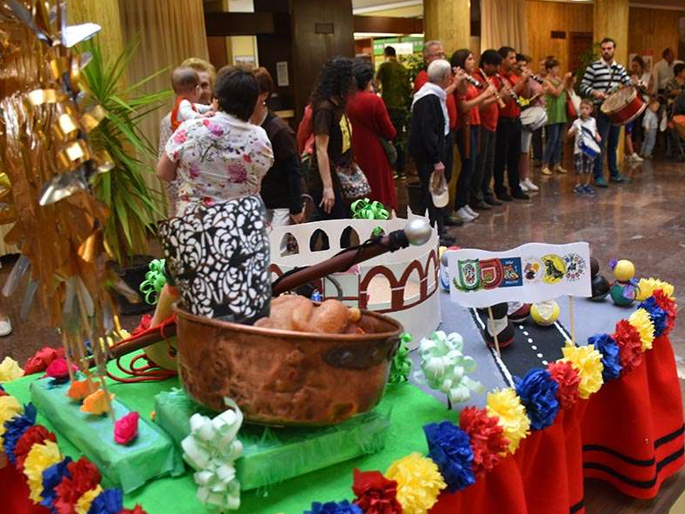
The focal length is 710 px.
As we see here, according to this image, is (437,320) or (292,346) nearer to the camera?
(292,346)

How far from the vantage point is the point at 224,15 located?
7835 millimetres

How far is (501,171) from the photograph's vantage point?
7.39 meters

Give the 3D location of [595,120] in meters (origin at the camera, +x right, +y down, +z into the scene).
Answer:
(2.69, -1.45, 7.56)

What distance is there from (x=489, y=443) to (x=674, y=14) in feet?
54.3

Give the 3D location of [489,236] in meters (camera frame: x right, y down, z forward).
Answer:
(1.20, -0.17, 5.83)

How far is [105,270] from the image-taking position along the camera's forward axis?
1.13 metres

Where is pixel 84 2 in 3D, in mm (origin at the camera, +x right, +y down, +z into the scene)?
(-1514, -1494, 4193)

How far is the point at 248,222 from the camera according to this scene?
1364 mm

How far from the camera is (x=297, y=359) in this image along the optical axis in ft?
3.69

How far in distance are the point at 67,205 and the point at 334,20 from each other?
786cm

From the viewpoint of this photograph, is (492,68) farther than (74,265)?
Yes

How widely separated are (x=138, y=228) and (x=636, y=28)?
15489mm

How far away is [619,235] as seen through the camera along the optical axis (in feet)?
18.4

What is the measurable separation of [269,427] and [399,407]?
379 millimetres

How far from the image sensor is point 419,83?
567cm

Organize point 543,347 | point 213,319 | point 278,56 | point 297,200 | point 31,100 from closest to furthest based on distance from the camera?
point 31,100, point 213,319, point 543,347, point 297,200, point 278,56

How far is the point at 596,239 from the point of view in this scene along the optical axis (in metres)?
5.51

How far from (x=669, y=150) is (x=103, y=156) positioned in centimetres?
1073

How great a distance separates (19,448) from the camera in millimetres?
1407

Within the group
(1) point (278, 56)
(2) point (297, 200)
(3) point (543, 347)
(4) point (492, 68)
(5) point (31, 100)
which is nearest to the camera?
(5) point (31, 100)

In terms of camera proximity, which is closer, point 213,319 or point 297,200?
point 213,319

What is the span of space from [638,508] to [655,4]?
15.1 meters
